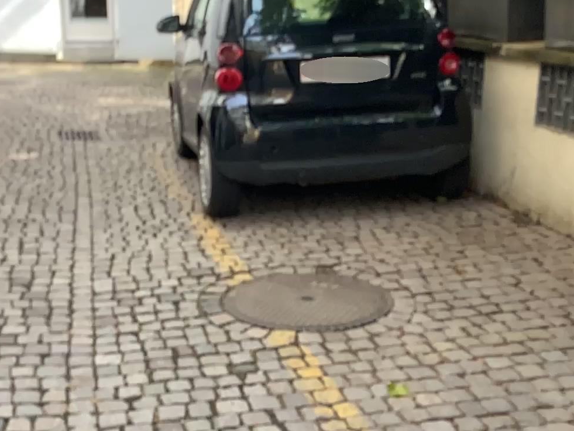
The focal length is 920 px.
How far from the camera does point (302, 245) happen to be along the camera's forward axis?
4.68 metres

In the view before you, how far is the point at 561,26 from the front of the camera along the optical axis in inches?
194

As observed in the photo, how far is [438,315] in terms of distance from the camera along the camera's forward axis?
3.78m

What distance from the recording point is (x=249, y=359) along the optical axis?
3365mm

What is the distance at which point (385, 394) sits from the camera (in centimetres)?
310

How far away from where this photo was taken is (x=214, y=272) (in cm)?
431

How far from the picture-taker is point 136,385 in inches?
124

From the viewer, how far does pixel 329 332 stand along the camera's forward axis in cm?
360

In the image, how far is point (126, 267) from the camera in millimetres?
4347

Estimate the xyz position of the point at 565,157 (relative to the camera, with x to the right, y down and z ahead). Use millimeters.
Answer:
(1410, -298, 4888)

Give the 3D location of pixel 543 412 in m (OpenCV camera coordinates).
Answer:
(0.79, 0.61, 2.99)
